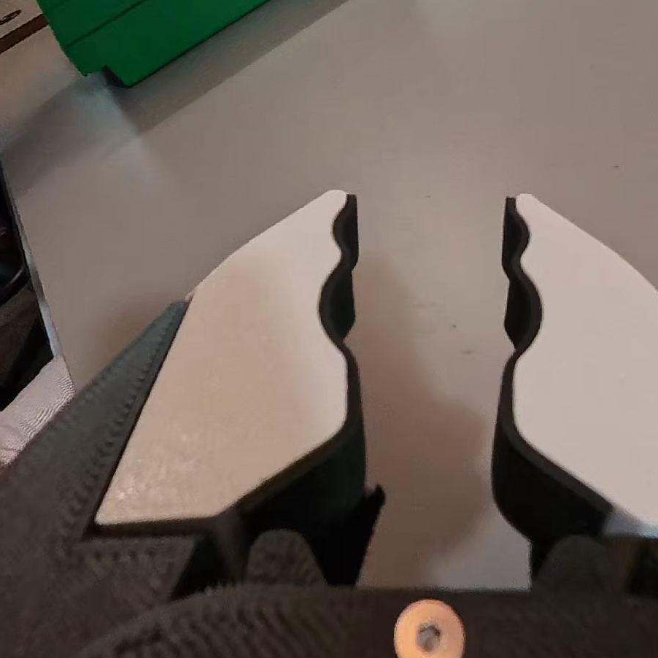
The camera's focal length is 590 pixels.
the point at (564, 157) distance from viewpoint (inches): 9.2
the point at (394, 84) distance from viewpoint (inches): 12.7
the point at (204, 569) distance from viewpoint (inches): 2.8
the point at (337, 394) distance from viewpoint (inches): 3.2
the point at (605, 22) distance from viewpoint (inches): 10.6
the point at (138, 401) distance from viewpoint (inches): 3.3
